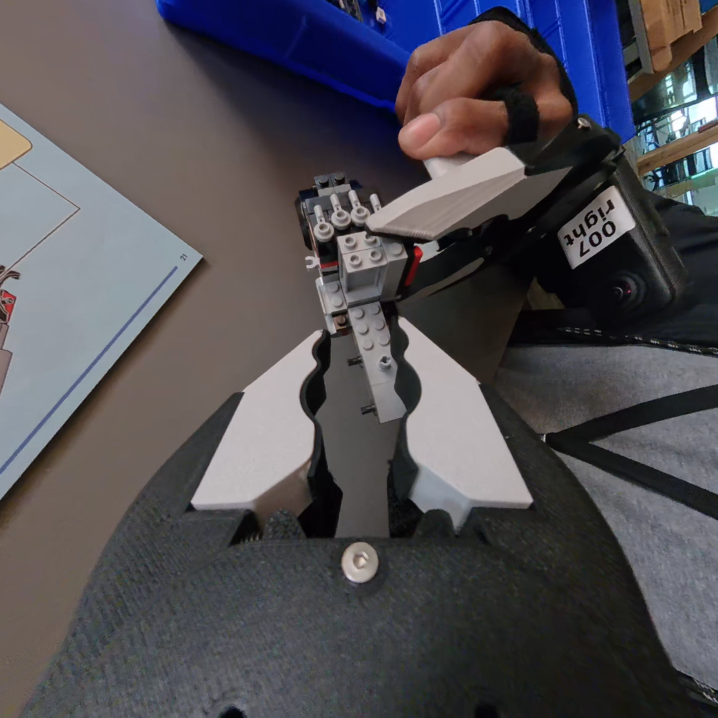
Who's closer to the camera, the spot at pixel (x=287, y=471) or the spot at pixel (x=117, y=196)?
the spot at pixel (x=287, y=471)
Given 34 centimetres, is the table at (x=175, y=136) nearer the camera than that?
yes
Does the spot at pixel (x=310, y=71) sit beyond the 10 centimetres mark from the camera?
yes
i need the depth for the spot at pixel (x=205, y=255)
about 16.0 centimetres
The spot at pixel (x=673, y=310) — depth?
about 15.3 centimetres
